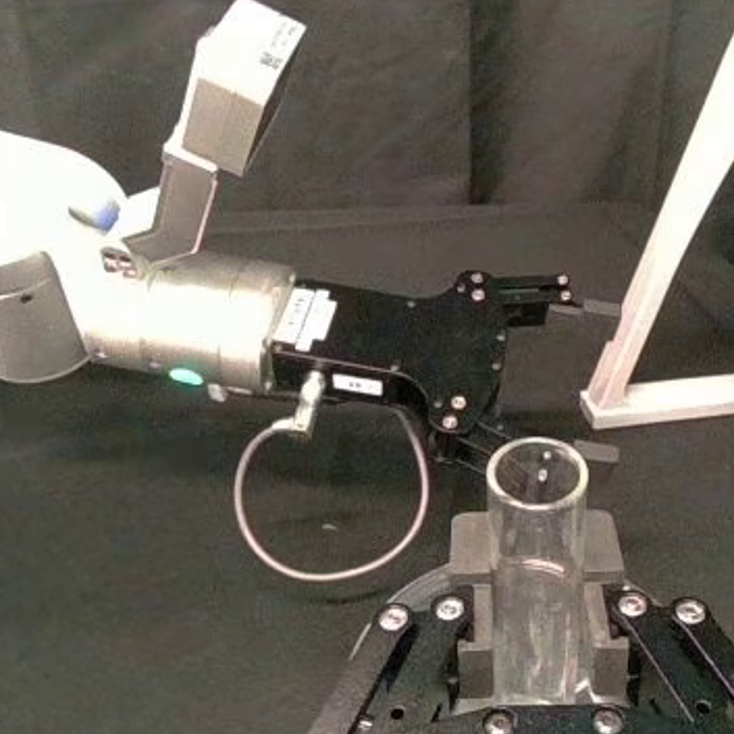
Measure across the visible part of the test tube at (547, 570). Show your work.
Real size: about 1.5 cm
Edge pixels: (491, 570), (583, 570)
Size in the image = 583 - 491 = 92 px
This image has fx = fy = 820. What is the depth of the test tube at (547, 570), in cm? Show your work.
Depth = focal length * real size / size in the image = 820 * 1.5 / 92 = 13.4 cm
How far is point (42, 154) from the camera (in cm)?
37.4
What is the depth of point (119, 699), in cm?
32.4
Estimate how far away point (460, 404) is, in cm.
33.1
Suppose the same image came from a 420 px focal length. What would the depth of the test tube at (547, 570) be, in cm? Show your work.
Depth = focal length * real size / size in the image = 420 * 1.5 / 92 = 6.8 cm
